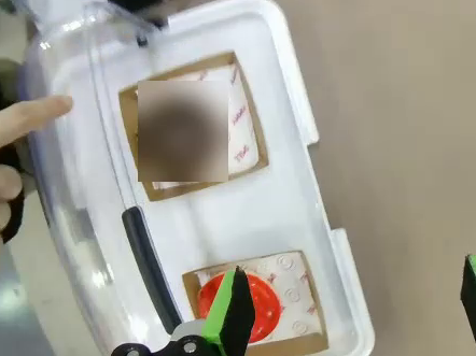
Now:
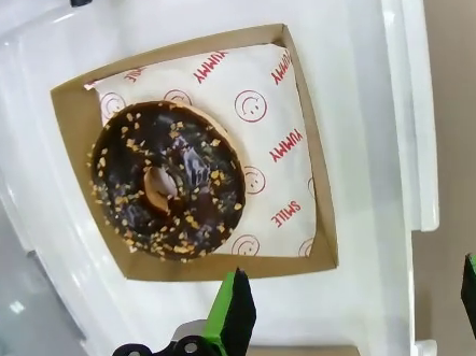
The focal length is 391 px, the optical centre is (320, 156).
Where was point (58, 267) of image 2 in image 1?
[96, 226]
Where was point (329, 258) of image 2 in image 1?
[263, 162]
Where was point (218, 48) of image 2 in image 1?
[202, 68]
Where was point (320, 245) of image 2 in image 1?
[260, 163]
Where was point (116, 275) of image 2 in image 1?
hidden
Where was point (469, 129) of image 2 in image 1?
[329, 95]
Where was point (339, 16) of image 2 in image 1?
[257, 50]
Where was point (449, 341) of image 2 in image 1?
[361, 243]
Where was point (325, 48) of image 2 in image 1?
[253, 65]
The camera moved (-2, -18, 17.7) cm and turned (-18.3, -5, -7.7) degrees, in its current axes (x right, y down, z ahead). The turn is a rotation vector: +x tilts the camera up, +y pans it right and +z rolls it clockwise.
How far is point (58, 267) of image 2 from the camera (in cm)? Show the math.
In image 1: (96, 226)
Lens distortion: too large to triangulate
Depth ≈ 26.2 cm
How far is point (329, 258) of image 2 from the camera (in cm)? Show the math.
In image 1: (263, 162)
Lens distortion: small
Without the rotation = (263, 162) rotated by (18.3, 5, 7.7) degrees = (304, 28)
Shift in y = 28 − 258 = -230 px
Pixels from centre = 28 − 156 = -128 px
Depth = (focal length × move down − pixels from centre × move ahead) / shift = (391 × (-18) − (-128) × 17.7) / (-230) = (-7038 − (-2265.6)) / (-230) = -4772.4 / (-230) = 20.7 cm
